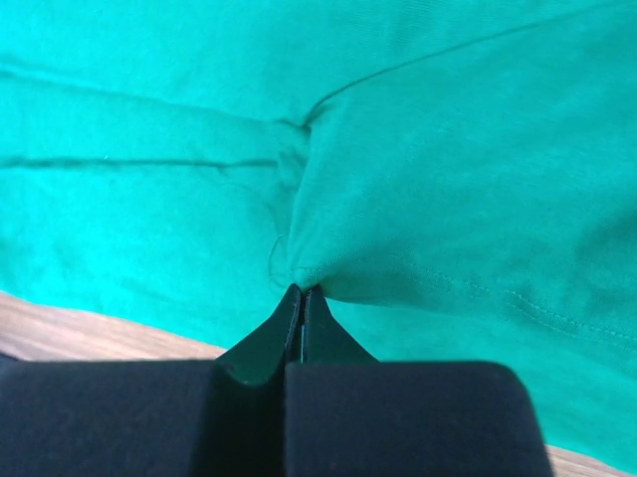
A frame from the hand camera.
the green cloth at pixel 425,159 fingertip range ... 2.6 inches
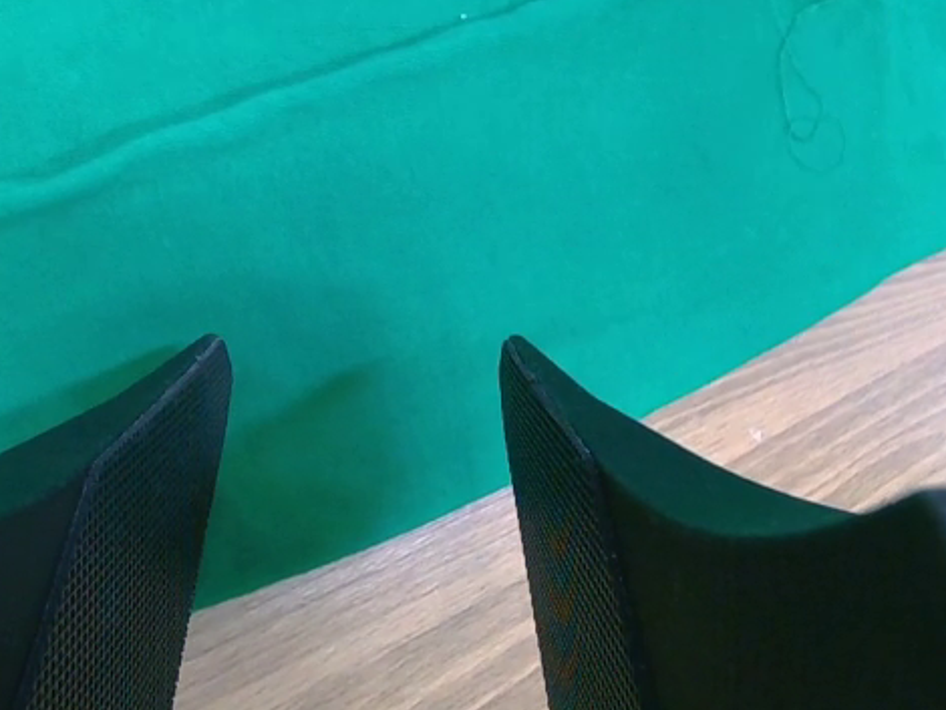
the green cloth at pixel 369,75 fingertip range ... 2.5 inches
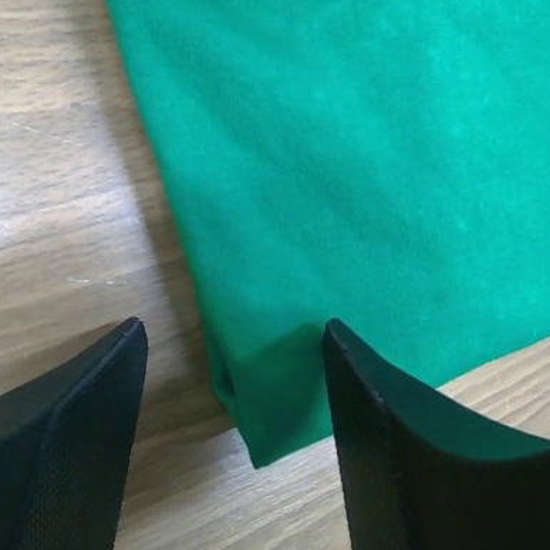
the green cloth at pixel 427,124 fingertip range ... 3.3 inches
